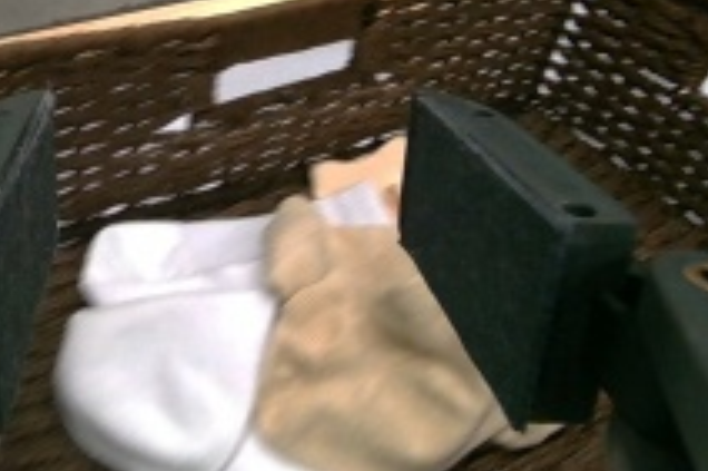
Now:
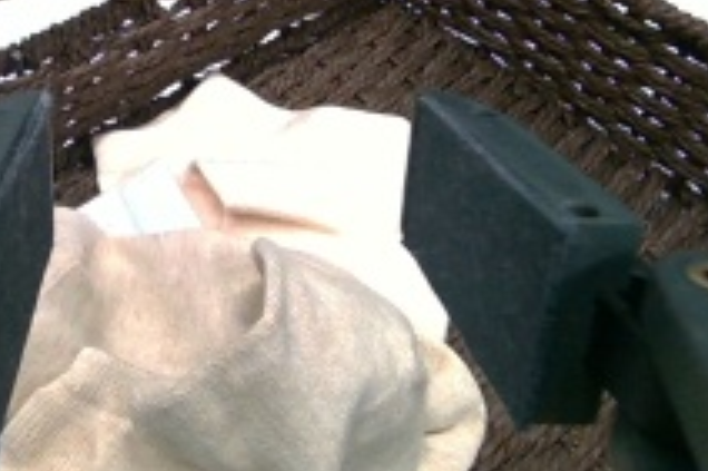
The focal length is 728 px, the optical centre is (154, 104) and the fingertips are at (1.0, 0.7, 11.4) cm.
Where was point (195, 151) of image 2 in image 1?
[389, 180]
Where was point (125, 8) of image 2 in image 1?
[357, 74]
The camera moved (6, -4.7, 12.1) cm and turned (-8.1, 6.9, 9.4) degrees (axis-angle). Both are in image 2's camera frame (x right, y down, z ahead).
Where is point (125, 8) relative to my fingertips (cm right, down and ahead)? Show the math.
Match in image 1: (357, 74)
Lens distortion: small
Corrected for the turn = (357, 74) rotated by (8.1, -6.9, -9.4) degrees = (252, -54)
Shift in x = 252 - 125 = 127 px
Pixels from centre = 252 - 154 = 98 px
Depth = (focal length × move right - pixels from centre × move ahead) / shift = (728 × 6 - 98 × 12.1) / 127 = (4368 - 1185.8) / 127 = 3182.2 / 127 = 25.1 cm
Right of the camera = (x - centre x) × depth / focal length = (125 - 154) × 25.1 / 728 = -1.0 cm
Down from the camera = (y - centre y) × depth / focal length = (8 - 104) × 25.1 / 728 = -3.3 cm
From the fingertips = (right, down, depth) - fingertips = (-1.0, -3.3, 25.1) - (1.0, 0.7, 11.4) = (-2.0, -4.0, 13.7) cm
Would the fingertips close on that exact spot? no
